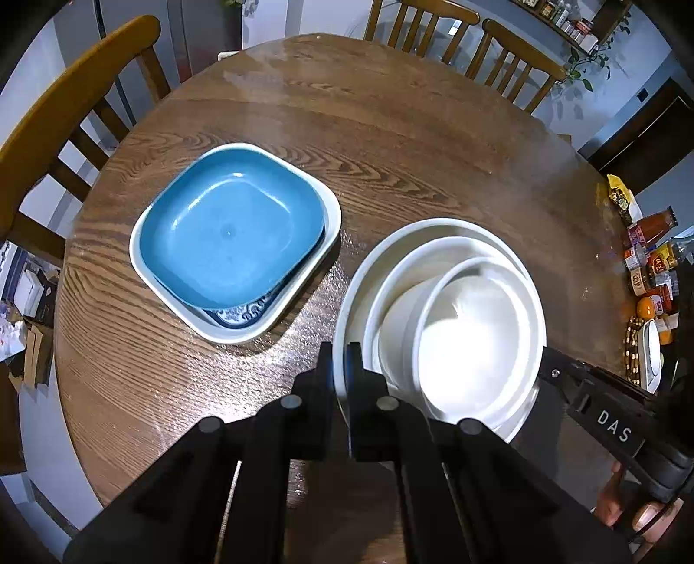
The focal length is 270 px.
(1) What's the camera depth reading for the white square dish at [290, 291] (mm)?
Solution: 172
(2) What is the depth separation between the large white outer bowl at [434, 230] and the blue square plate at [230, 234], the farther of the two (mm)?
Solution: 60
(3) Estimate how far from the lens the round wooden table at [391, 130] is. (Unit: mm)
Solution: 281
